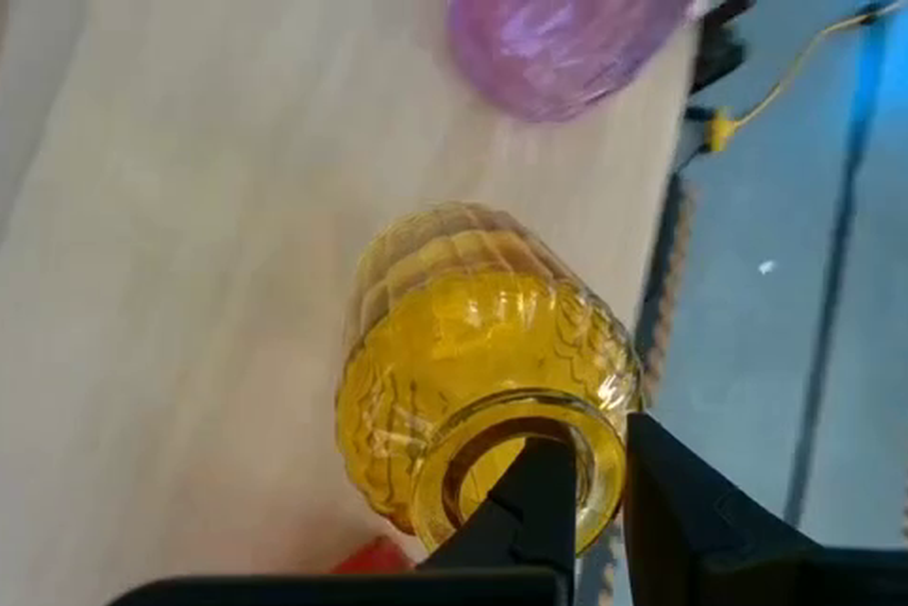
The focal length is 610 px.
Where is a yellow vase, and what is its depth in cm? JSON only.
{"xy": [491, 357], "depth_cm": 10.4}
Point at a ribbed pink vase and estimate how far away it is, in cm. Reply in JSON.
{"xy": [550, 53], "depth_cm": 19.2}
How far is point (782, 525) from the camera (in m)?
0.068
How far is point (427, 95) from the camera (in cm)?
20.9
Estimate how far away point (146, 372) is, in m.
0.169
